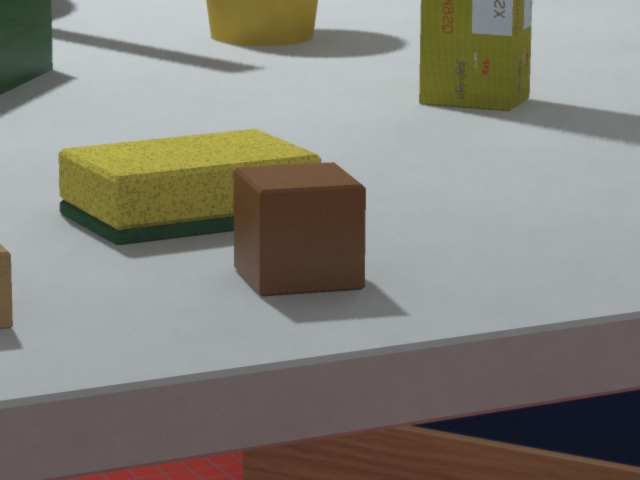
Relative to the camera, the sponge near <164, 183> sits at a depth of 98.4 cm.
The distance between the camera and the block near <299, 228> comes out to 90.6 cm.
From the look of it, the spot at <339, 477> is 248.9 cm from the camera.
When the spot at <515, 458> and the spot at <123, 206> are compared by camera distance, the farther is the spot at <515, 458>.
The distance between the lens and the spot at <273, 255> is 90.6 cm.
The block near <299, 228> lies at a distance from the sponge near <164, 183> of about 9.6 cm.
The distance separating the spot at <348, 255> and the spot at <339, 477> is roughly 159.2 cm.
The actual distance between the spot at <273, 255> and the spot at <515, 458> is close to 150.7 cm.
